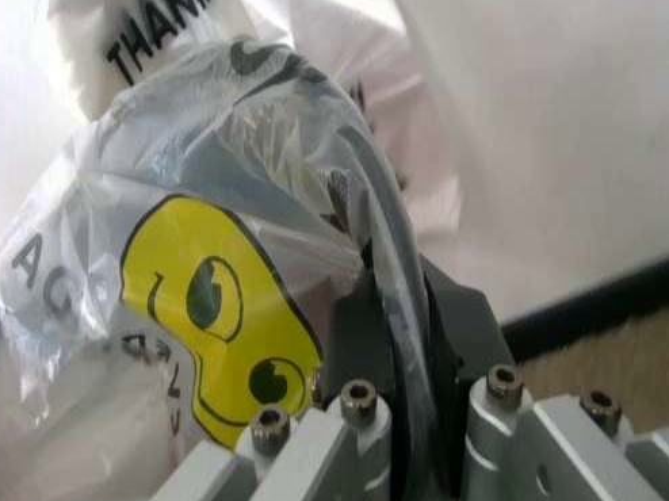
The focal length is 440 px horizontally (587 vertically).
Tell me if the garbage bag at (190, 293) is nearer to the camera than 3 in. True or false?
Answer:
false
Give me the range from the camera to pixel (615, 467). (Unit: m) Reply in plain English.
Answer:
From the viewpoint of this photo, pixel (615, 467) is 0.065 m away.
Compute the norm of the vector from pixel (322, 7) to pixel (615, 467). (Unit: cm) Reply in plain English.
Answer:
Between pixel (322, 7) and pixel (615, 467), the distance is 32.4 cm.
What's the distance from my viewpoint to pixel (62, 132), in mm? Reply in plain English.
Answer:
Pixel (62, 132) sits 488 mm from the camera.
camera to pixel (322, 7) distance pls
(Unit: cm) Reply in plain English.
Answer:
The z-distance from the camera to pixel (322, 7) is 34.1 cm.
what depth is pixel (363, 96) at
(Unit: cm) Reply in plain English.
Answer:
Along the camera's viewing axis, pixel (363, 96) is 36.4 cm out.
